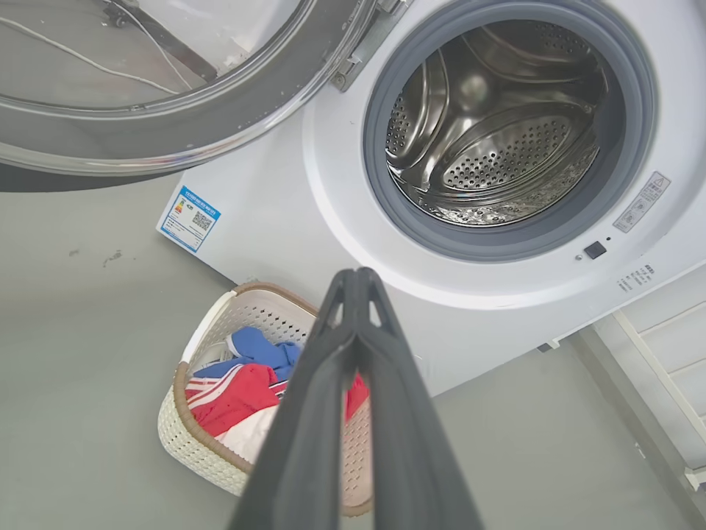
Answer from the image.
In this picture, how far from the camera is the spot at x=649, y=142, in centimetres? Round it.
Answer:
39 cm
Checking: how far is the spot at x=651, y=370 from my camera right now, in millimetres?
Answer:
1710 mm
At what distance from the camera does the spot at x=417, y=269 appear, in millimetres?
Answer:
568 mm
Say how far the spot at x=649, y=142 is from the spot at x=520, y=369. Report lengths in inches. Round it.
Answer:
38 in
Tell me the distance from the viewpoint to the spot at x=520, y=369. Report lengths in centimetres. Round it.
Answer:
118 cm
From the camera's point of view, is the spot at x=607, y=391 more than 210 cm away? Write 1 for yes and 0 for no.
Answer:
0
